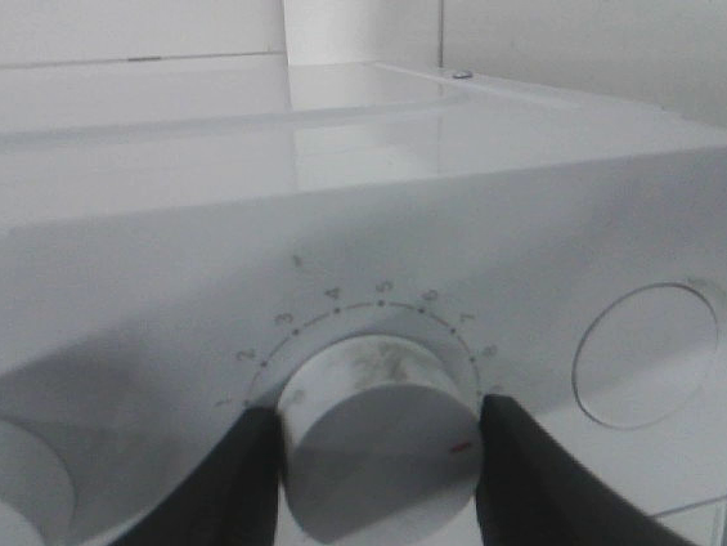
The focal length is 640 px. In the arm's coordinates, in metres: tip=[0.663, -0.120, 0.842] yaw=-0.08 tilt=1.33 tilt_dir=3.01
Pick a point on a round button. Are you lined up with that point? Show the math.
Round button: pixel (646, 353)
Spot straight below the gripper: (548, 428)
Offset right in the picture ≈ -0.003 m
Offset up in the picture ≈ 0.013 m
Picture right, in the arm's axes = (cos(yaw), sin(yaw)) = (cos(-0.08), sin(-0.08)) = (0.997, -0.080)
Picture up, in the arm's axes = (-sin(yaw), cos(yaw)) = (0.080, 0.997)
Move = offset right × picture right + offset up × picture up = -0.003 × (0.997, -0.080) + 0.013 × (0.080, 0.997) = (-0.002, 0.013) m
New position = tip + move = (0.663, -0.120) + (-0.002, 0.013) = (0.661, -0.107) m
Length of the move = √((-0.002)² + 0.013²) = 0.013 m
Lined up (within 0.02 m)? 0.013 < 0.02, so yes
